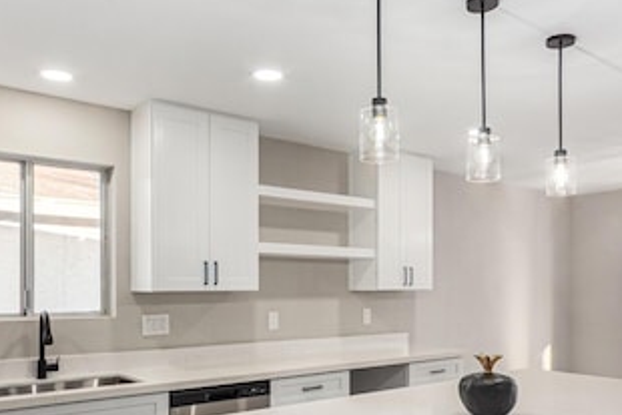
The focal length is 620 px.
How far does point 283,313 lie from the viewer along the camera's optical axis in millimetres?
4276

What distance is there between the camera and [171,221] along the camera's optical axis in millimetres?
3502

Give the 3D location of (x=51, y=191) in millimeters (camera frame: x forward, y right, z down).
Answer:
(3552, -1434, -71)

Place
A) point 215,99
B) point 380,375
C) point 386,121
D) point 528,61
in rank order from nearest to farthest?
point 386,121 → point 528,61 → point 215,99 → point 380,375

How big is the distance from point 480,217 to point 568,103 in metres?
2.41

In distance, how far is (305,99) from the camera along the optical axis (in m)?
3.49

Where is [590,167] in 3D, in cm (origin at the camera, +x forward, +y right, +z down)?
(529, 243, -33)

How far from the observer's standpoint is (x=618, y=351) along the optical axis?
6.20 metres

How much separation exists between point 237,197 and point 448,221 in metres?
2.44

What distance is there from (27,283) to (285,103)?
1.72m

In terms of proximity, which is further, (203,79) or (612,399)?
(203,79)

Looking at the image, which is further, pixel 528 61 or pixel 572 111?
pixel 572 111

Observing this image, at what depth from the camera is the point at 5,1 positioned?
7.95 feet

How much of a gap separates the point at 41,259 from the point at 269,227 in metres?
1.43

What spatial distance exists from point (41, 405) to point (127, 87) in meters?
1.64

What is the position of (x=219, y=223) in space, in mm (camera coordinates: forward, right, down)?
(3684, -530, 108)

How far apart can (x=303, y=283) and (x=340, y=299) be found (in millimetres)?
372

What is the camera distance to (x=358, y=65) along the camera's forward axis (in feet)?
9.82

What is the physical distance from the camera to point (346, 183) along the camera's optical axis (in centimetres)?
474

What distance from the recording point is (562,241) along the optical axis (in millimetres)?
6694

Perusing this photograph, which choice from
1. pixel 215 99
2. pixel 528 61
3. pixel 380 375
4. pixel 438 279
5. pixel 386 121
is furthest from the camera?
pixel 438 279

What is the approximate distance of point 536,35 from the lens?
2.62m

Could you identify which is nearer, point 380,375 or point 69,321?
point 69,321
